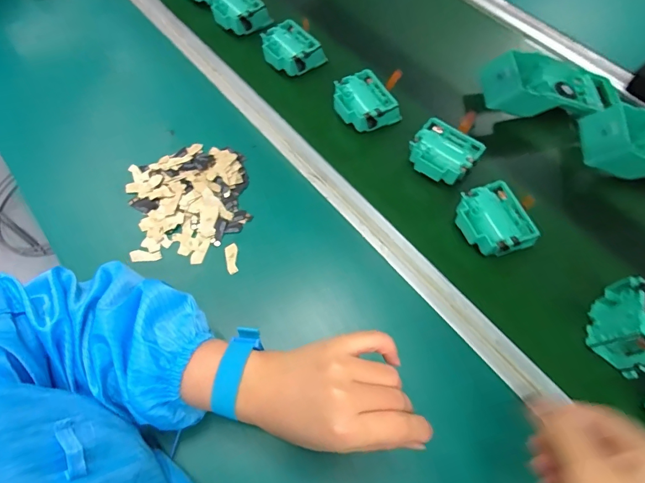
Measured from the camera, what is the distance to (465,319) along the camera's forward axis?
0.441 meters

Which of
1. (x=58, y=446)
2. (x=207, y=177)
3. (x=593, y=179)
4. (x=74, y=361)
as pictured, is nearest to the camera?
(x=58, y=446)

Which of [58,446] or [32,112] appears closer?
[58,446]

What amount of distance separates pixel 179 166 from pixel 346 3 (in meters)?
0.505

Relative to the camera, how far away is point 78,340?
31.3cm

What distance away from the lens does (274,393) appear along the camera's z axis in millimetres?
305

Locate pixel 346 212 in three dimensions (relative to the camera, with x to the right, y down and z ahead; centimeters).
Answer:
(2.6, -3.7, 49.7)

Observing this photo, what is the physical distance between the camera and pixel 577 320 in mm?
459

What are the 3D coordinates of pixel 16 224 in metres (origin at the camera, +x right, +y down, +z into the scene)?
(-0.953, -0.052, 1.147)

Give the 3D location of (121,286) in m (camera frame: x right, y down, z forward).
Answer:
(-0.183, 0.041, 0.346)

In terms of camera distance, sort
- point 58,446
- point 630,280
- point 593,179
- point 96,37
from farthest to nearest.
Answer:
1. point 96,37
2. point 593,179
3. point 630,280
4. point 58,446

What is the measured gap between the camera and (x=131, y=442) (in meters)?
0.307

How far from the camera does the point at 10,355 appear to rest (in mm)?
270

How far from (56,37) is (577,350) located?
3.061 ft

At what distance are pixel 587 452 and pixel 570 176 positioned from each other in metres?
0.388

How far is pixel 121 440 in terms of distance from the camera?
0.986 feet

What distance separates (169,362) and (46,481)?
10.5cm

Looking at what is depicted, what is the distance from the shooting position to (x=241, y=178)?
0.500 meters

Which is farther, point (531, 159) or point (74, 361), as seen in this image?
point (531, 159)

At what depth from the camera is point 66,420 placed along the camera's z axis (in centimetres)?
26.6

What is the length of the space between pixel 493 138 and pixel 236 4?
438mm

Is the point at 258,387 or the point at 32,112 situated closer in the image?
the point at 258,387

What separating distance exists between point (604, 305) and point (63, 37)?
0.922m
